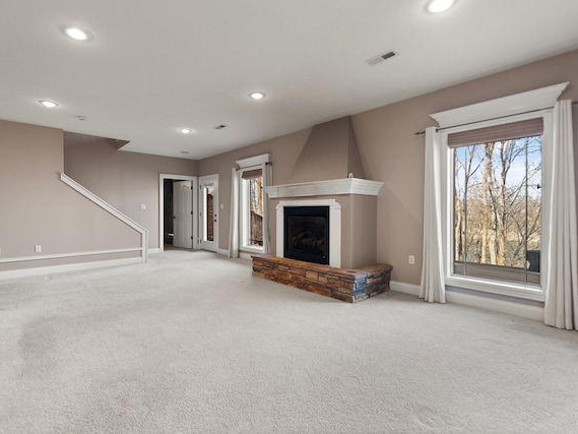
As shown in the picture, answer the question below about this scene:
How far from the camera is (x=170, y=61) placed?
291 cm

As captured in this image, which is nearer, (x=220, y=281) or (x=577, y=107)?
(x=577, y=107)

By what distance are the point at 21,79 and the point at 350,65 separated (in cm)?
361

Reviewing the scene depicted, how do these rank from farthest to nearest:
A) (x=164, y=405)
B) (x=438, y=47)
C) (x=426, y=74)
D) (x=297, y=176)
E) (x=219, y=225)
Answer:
(x=219, y=225) → (x=297, y=176) → (x=426, y=74) → (x=438, y=47) → (x=164, y=405)

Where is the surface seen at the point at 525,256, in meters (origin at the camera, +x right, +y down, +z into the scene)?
(2.65, 0.44, 3.44)

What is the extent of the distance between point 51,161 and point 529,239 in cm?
711

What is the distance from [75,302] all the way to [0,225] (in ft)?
8.23

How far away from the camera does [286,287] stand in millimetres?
4333

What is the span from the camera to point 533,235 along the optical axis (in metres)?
3.35

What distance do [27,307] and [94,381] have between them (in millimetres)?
2216

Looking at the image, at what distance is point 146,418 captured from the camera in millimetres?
1546

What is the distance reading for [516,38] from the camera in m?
2.64

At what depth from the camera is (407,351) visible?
2375 mm

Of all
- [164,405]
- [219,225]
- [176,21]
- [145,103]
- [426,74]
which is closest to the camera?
[164,405]

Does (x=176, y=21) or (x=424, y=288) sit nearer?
(x=176, y=21)

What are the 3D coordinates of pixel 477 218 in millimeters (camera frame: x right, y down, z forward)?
(2342, 13, 3790)

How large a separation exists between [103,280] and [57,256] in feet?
4.30

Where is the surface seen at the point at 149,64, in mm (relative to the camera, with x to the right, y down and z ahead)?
(-1406, -1535, 2960)

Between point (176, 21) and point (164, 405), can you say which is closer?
point (164, 405)

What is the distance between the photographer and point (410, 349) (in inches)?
94.9

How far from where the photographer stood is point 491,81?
3.32 metres

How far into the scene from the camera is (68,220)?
525cm

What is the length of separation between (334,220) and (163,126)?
11.2 feet
